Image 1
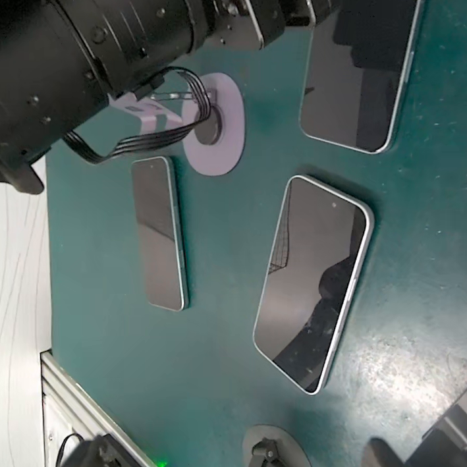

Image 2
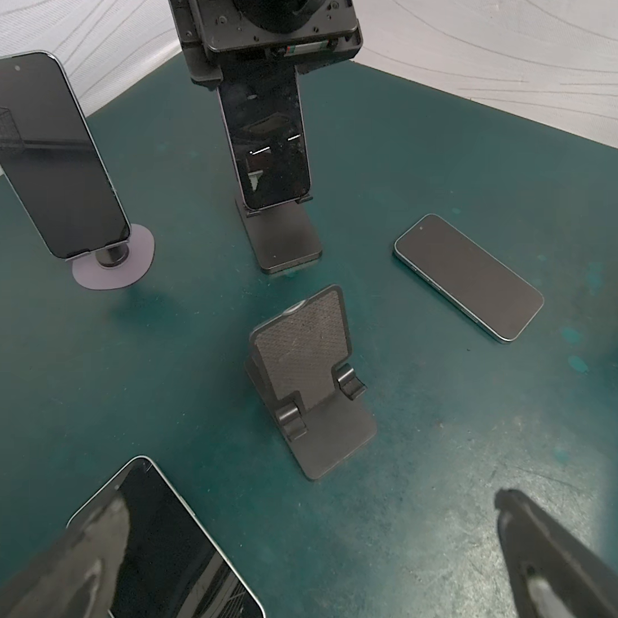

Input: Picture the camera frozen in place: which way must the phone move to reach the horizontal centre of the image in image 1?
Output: Left
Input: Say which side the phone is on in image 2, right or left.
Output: Left
